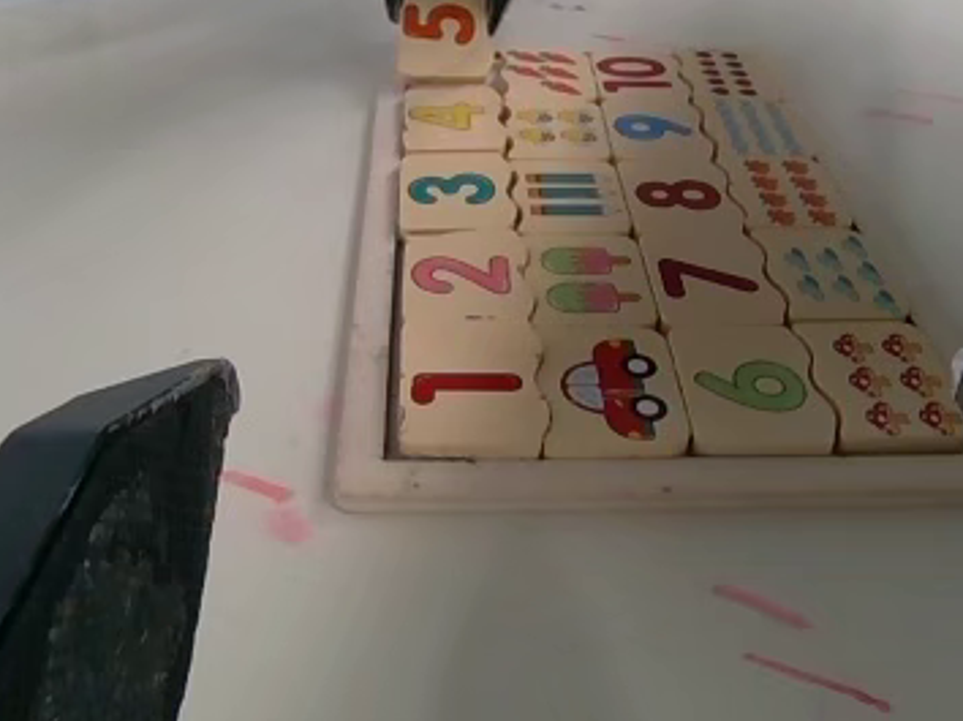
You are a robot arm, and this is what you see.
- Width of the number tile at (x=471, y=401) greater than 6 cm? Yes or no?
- no
